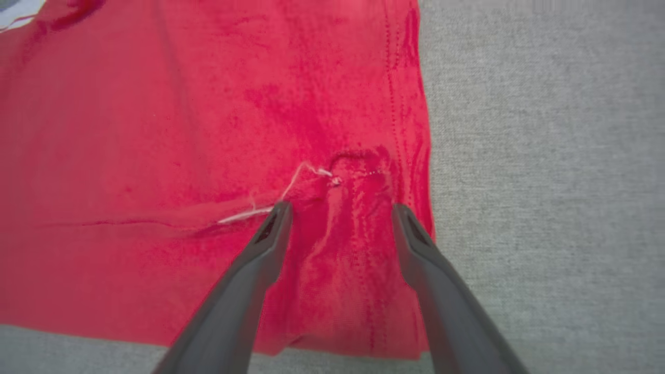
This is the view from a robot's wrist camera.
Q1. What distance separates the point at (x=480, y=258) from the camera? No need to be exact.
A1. 105 mm

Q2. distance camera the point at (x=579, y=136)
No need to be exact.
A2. 108 mm

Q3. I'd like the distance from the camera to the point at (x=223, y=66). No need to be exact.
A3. 141 mm

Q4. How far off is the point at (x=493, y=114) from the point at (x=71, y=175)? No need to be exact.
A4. 238 mm

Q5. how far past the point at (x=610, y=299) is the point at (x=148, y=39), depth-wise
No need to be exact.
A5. 66 mm

